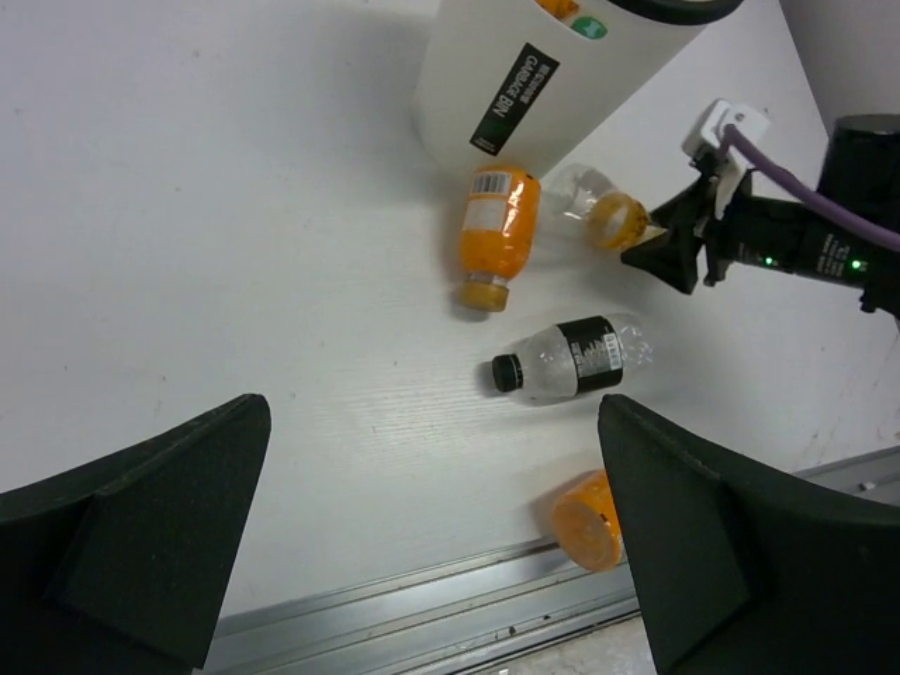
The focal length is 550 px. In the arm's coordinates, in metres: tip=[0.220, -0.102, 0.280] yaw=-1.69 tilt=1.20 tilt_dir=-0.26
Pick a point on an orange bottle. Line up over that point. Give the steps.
Orange bottle: pixel (585, 521)
Going straight down, the gripper lands at: (321, 473)
Gap right in the image ≈ 0.193 m
Gap up in the image ≈ -0.036 m
Image right, in the arm's axes = (cos(yaw), sin(yaw)) = (cos(-1.69), sin(-1.69)) = (-0.119, -0.993)
Image up, in the arm's axes = (-sin(yaw), cos(yaw)) = (0.993, -0.119)
Move = gap right × image right + gap up × image up = 0.193 × (-0.119, -0.993) + (-0.036) × (0.993, -0.119) = (-0.059, -0.187) m
Goal = tip + move = (0.220, -0.102) + (-0.059, -0.187) = (0.161, -0.289) m
Distance to move = √((-0.059)² + (-0.187)²) = 0.196 m
Lined up to begin with (within 0.02 m)? 0.196 ≥ 0.02, so no
